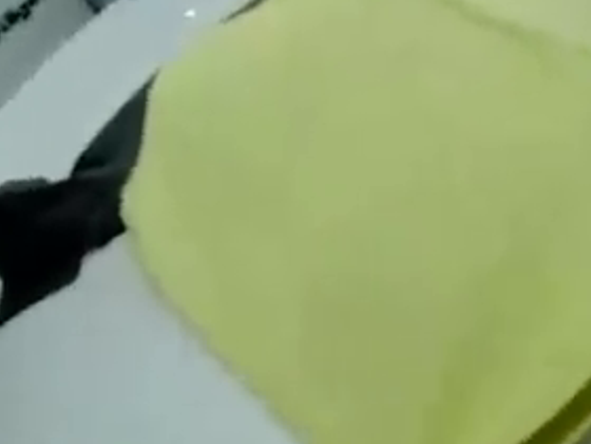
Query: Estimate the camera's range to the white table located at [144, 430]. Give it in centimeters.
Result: The white table located at [144, 430] sits about 17.7 centimeters away.
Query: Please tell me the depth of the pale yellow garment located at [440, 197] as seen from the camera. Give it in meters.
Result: 0.172 meters.
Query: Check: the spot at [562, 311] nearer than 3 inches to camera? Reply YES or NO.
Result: NO
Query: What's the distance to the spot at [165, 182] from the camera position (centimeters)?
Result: 26.1 centimeters.
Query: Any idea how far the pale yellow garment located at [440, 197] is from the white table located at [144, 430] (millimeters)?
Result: Approximately 160 millimeters.
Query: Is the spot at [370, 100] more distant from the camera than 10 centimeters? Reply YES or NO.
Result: YES
